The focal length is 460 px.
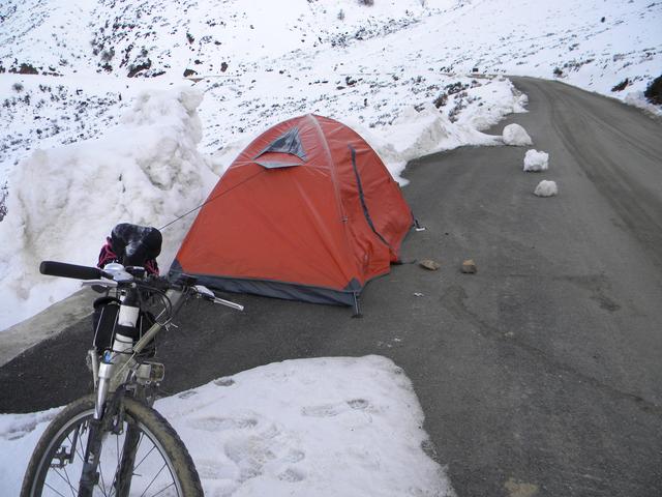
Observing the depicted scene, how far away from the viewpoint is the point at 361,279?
206 inches

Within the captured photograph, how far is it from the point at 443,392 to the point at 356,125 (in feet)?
27.6

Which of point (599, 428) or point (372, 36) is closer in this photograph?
point (599, 428)

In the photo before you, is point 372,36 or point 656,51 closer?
point 656,51

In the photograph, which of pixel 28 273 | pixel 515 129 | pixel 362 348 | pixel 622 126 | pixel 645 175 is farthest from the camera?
pixel 622 126

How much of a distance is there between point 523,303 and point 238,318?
3.16 m

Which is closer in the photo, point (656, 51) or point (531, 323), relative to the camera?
point (531, 323)

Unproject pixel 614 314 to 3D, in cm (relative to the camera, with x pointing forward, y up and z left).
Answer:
(485, -70, -301)

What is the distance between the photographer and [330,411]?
11.4ft

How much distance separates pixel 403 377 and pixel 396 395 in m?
0.28

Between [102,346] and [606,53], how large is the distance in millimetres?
38457

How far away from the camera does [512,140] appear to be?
44.1 ft

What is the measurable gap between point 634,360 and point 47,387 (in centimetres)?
514

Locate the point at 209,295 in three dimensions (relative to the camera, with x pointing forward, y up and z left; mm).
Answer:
(2289, -235, 608)

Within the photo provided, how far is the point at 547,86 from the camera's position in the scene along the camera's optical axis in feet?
90.5

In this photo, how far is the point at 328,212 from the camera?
528 centimetres

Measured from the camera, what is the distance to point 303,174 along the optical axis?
5434 millimetres

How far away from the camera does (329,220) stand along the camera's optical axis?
5.26 metres

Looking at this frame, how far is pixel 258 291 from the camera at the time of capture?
5387 millimetres

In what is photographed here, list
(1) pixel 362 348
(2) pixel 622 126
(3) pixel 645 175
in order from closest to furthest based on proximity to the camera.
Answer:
(1) pixel 362 348 → (3) pixel 645 175 → (2) pixel 622 126

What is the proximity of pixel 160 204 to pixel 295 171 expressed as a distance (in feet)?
6.89

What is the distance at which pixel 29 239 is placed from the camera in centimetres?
566

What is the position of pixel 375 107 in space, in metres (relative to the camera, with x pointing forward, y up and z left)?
(23.89, 7.37, -2.35)
